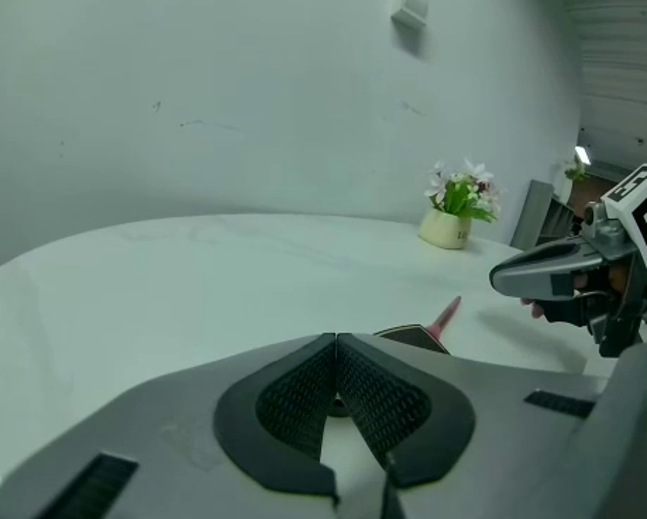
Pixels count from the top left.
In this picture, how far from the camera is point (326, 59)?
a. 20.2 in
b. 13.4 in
b
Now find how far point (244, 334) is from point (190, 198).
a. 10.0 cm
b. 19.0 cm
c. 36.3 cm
c
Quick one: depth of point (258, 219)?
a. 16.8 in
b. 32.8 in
a
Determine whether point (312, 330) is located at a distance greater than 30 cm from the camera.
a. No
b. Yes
a
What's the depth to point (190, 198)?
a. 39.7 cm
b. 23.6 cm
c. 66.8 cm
a
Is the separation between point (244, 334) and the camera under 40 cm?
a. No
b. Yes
b
